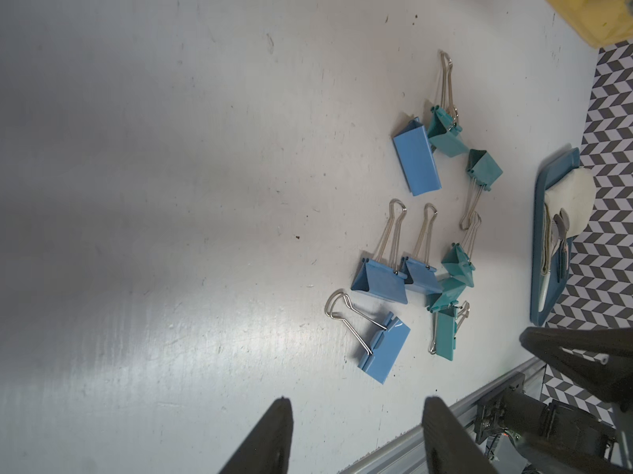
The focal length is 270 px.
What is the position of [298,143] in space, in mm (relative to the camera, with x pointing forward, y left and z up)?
(170, 9, 53)

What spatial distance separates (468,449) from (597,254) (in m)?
0.816

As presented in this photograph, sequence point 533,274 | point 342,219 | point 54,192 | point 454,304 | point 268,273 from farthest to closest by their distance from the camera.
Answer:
point 533,274
point 454,304
point 342,219
point 268,273
point 54,192

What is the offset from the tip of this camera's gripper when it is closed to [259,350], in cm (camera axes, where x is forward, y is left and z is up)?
(7.6, 4.5, -1.1)

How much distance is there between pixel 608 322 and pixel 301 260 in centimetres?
80.0

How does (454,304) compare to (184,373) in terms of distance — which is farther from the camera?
(454,304)

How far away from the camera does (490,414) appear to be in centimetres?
37.7

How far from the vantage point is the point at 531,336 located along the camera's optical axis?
16.6 cm

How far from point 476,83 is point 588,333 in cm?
24.9

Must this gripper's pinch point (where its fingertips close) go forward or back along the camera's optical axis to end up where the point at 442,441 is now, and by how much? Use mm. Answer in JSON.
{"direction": "back", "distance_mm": 30}

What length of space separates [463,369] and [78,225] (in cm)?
40.3

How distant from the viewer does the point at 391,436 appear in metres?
0.255

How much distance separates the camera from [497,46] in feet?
0.974

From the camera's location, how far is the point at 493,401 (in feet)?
1.266

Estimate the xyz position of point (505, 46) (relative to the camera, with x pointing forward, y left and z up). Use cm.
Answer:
(30.8, -22.5, 21.3)

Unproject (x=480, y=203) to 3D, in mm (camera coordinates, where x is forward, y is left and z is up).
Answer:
(314, -206, 39)

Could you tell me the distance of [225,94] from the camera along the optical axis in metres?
0.145

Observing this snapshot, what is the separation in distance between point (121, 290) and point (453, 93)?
0.301 m

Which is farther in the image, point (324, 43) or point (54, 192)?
point (324, 43)

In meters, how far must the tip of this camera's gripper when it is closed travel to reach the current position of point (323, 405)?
0.128

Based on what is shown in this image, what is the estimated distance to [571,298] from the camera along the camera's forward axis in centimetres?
59.9

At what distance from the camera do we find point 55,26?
11.2cm

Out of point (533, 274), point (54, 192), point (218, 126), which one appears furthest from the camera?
point (533, 274)

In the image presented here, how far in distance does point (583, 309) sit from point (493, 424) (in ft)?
1.441

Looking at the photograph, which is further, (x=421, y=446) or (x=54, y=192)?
(x=421, y=446)

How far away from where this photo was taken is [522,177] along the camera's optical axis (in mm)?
381

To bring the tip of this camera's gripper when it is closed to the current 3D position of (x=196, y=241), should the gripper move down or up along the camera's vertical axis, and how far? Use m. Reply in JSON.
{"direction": "up", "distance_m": 0.053}
